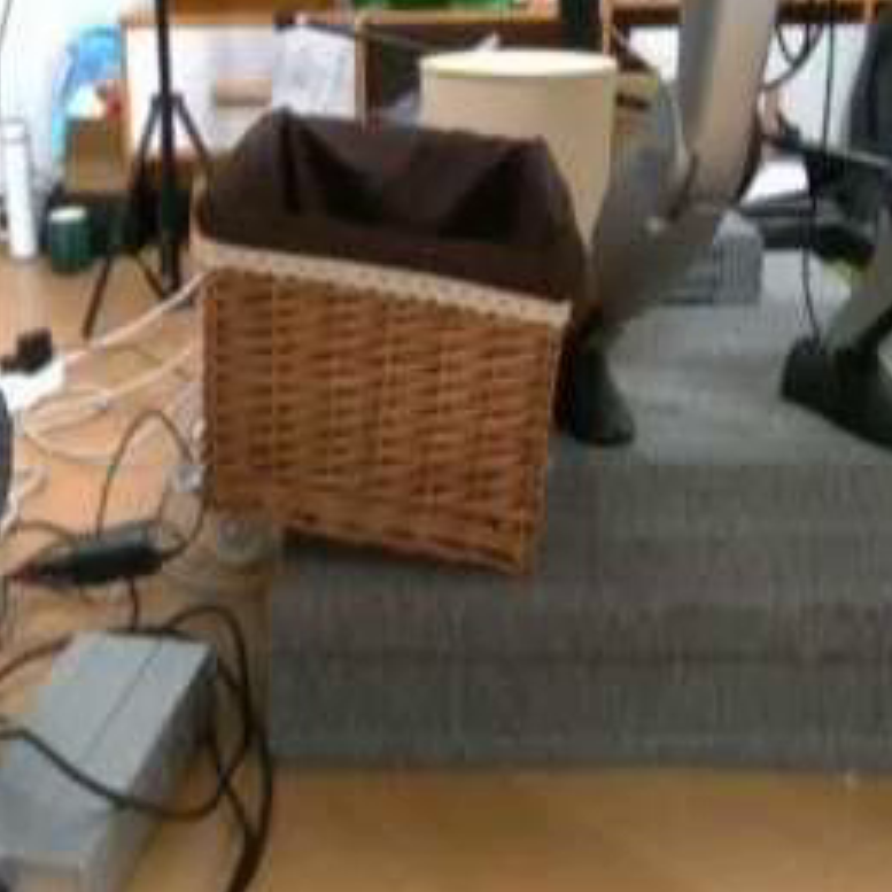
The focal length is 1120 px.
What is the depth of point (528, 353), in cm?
90.0
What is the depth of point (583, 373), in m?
1.206
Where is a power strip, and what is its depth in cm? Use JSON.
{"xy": [125, 700], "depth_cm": 92.8}
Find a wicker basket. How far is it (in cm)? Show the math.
Pixel: (377, 401)
Edge pixels: (208, 383), (545, 434)
Span in the image = sqrt((545 - 208)**2 + (434 - 383)**2) = 341 px
Physical span ~ 28.2 cm
Distance = focal length * physical span / span in the image = 1120 * 28.2 / 341 = 92.6 cm
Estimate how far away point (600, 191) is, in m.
1.303
